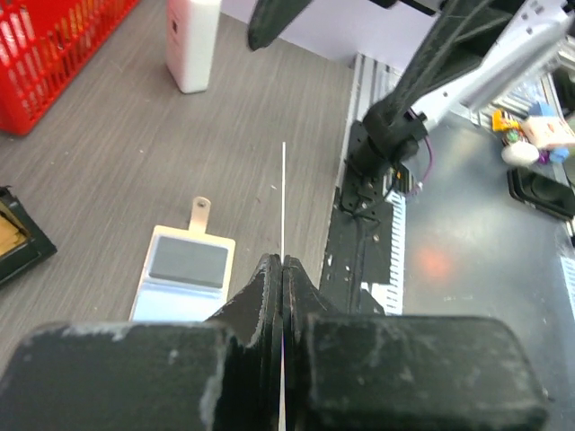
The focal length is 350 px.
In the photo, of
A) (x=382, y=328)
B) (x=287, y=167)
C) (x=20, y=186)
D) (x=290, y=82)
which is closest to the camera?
(x=382, y=328)

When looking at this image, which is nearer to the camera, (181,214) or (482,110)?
(181,214)

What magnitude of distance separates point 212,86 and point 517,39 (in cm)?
43.5

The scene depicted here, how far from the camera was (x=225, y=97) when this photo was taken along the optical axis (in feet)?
1.920

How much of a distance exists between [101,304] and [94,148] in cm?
21.3

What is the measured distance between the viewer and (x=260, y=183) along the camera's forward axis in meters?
0.529

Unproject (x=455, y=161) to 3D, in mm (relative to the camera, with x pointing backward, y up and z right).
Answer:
(-697, 112, 331)

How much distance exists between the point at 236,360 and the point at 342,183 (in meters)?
0.546

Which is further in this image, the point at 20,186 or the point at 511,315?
the point at 511,315

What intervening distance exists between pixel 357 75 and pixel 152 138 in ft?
1.452

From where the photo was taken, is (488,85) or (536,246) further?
(488,85)

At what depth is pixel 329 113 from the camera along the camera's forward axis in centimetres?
64.7

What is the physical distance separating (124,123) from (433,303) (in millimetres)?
524

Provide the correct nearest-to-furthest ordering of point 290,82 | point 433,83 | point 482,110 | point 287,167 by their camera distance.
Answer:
point 433,83, point 287,167, point 290,82, point 482,110

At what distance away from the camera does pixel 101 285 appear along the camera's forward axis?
39.7 centimetres

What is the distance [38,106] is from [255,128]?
295 mm

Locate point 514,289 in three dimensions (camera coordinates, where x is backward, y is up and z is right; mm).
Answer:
(-589, -122, 381)

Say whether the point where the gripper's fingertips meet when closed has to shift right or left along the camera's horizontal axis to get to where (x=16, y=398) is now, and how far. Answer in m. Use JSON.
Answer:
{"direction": "left", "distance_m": 0.019}

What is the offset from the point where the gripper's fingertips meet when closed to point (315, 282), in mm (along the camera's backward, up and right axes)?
(-333, -70, 41)

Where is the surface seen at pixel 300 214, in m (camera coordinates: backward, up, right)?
(-0.526, 0.005, 0.018)

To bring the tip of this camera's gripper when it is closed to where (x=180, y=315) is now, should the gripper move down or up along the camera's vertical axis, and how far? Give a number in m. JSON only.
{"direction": "down", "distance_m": 0.095}

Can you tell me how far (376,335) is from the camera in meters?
0.033

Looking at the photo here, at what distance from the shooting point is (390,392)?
1.17 inches

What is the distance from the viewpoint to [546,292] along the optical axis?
61.2 centimetres

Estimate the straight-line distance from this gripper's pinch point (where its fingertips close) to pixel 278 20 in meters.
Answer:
0.106

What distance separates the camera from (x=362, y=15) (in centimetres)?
69.2

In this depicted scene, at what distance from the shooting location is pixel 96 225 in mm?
425
